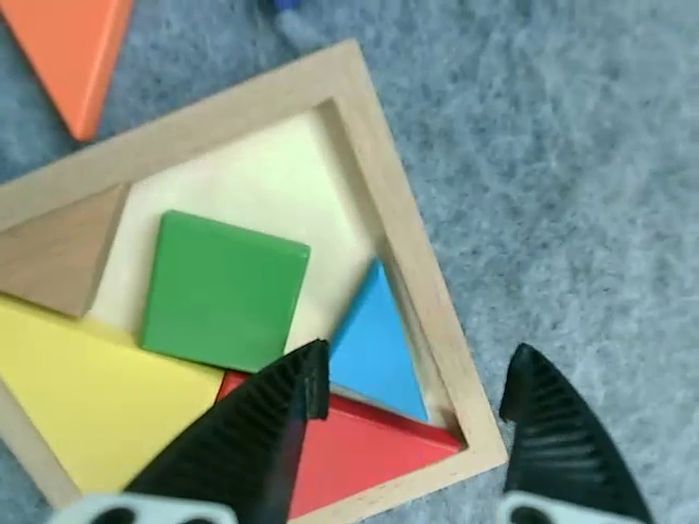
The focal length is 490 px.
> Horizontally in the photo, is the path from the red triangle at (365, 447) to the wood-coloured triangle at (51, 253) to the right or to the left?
Left.
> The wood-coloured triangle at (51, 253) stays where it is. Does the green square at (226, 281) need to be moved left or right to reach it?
Left.
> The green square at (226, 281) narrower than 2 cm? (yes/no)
No.
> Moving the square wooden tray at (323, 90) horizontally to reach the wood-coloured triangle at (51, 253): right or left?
Left.
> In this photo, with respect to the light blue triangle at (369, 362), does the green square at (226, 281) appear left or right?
Left.
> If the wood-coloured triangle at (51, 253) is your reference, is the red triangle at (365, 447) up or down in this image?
Down.
